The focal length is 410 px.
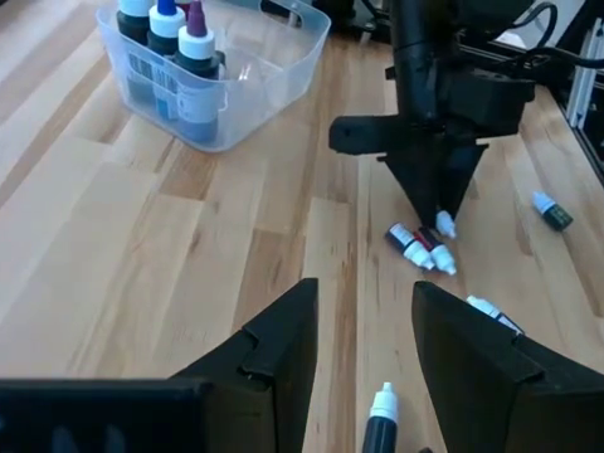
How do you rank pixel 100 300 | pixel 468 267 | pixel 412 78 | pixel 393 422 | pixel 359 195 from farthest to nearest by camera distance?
pixel 359 195 → pixel 468 267 → pixel 412 78 → pixel 100 300 → pixel 393 422

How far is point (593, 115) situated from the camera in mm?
654

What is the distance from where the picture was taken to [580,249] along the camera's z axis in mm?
400

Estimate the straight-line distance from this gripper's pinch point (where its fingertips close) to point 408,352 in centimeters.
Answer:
20.8

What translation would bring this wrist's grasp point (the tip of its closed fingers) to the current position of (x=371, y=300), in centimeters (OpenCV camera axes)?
(3.6, 3.8, 21.0)

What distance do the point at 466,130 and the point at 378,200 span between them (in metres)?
0.104

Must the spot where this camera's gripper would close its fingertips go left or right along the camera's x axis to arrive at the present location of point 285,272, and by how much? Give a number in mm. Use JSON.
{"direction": "left", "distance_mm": 32}

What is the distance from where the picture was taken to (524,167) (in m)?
0.476

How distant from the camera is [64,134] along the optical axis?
0.375 m

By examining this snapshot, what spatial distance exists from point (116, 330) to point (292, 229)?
0.151 metres

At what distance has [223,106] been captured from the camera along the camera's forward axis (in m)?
0.352

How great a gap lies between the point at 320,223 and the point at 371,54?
0.349 m

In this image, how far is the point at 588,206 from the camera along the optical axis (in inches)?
17.68

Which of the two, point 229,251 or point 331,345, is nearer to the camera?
point 331,345

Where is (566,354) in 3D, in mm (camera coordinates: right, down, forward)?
(218, 105, 315)

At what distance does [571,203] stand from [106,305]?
48.2 cm

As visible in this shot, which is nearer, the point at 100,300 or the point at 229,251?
the point at 100,300

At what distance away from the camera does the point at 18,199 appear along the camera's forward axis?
32.3cm

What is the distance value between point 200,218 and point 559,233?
362 millimetres

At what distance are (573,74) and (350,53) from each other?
0.354 m

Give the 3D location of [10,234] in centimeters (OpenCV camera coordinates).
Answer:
(-20.4, 0.6, 30.2)

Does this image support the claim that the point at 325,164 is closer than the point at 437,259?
No

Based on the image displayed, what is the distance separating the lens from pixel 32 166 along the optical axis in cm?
34.4

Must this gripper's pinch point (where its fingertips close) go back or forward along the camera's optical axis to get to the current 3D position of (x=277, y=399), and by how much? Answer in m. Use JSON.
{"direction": "back", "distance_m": 0.045}

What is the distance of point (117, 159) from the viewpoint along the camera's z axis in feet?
1.202

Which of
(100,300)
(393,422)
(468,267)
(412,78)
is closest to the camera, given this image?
(393,422)

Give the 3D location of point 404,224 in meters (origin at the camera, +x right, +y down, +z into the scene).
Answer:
(0.097, -0.002, 0.377)
